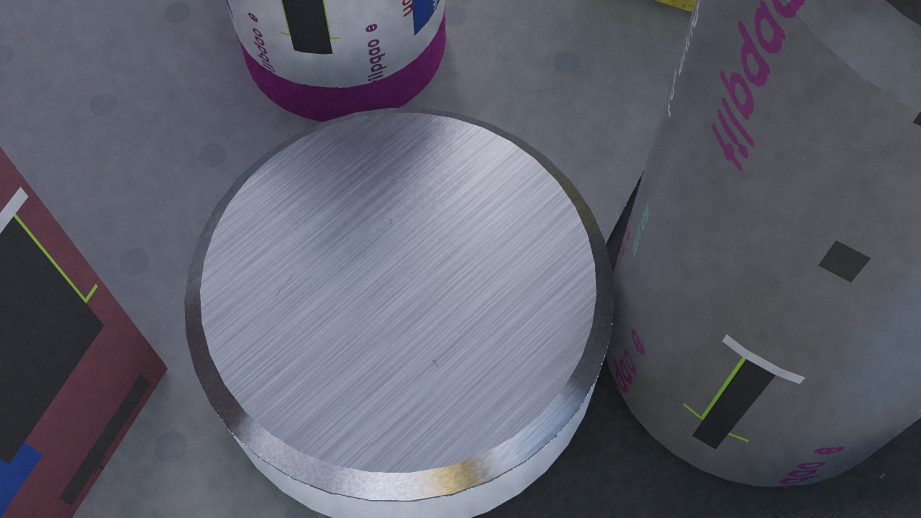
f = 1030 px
In this image, the can at pixel (401, 314) is behind point (16, 323) by roughly 1.2 inches.
In the depth comparison of point (219, 394) and point (255, 73), the closer one is point (219, 394).
The distance of point (777, 442) from the can at pixel (401, 314) is about 2.9 inches.
Given point (119, 448) and point (257, 425), the farther one from the lens is point (119, 448).
Point (485, 297) has a depth from the camera of 7.8 inches.
Measured from the camera, point (777, 442) is 7.4 inches away.
